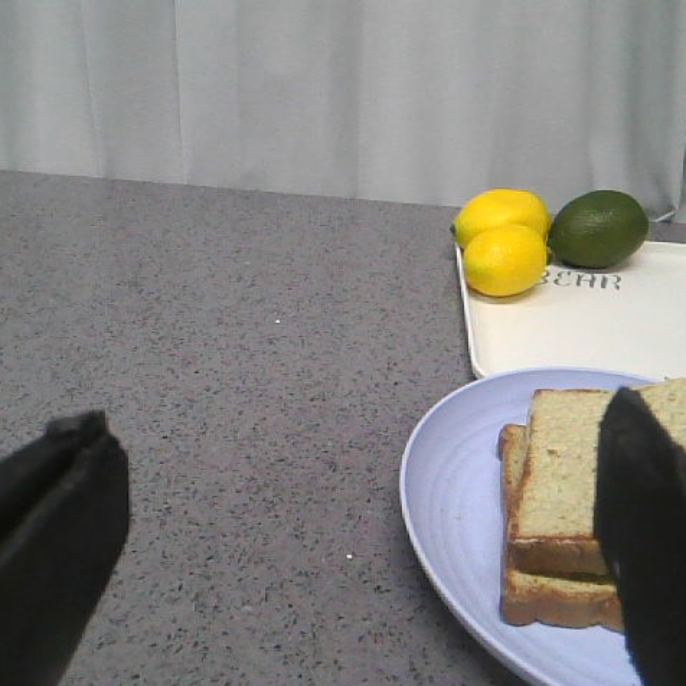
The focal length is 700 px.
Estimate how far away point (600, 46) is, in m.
0.684
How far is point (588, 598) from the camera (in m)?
0.292
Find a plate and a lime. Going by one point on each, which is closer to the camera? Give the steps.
Plate: at (451, 492), depth ≈ 36.3 cm
Lime: at (598, 229), depth ≈ 59.9 cm
Comparison: 36.3 < 59.9
Closer to the camera: plate
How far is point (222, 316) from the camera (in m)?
0.519
